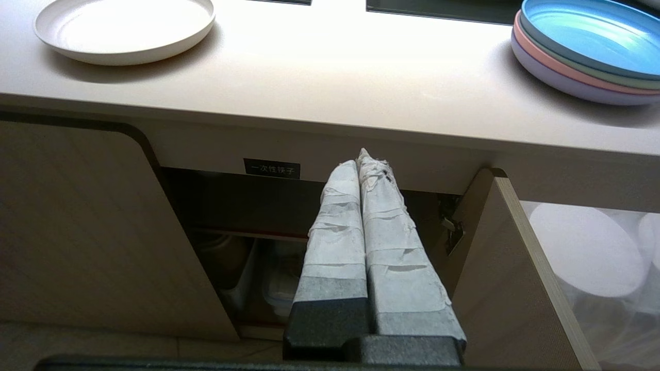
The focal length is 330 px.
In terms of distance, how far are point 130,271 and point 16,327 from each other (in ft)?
2.40

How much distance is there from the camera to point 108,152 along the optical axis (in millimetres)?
376

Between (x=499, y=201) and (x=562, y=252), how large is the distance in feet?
1.97

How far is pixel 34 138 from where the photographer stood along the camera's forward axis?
35.7 cm

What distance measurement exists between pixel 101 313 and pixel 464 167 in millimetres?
957

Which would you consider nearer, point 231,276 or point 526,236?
point 526,236

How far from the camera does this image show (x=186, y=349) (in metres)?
1.02

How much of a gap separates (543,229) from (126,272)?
953 mm

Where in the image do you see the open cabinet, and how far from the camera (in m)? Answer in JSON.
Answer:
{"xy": [242, 205], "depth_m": 0.710}

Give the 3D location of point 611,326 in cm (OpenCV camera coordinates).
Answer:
(66.3, 33.6, 76.9)

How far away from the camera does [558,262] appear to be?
2.482 feet

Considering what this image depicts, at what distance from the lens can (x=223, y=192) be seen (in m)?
0.71

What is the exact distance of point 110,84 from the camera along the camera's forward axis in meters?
0.34

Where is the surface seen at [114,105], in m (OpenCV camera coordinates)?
(-0.222, -0.082, 0.330)

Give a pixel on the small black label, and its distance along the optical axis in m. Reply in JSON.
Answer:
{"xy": [272, 168], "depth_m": 0.407}

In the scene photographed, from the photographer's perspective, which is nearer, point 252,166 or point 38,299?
point 252,166

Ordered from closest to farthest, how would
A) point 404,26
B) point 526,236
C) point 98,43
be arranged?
point 526,236
point 98,43
point 404,26

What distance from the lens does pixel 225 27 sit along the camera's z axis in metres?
0.43

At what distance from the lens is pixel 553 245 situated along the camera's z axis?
2.609 feet
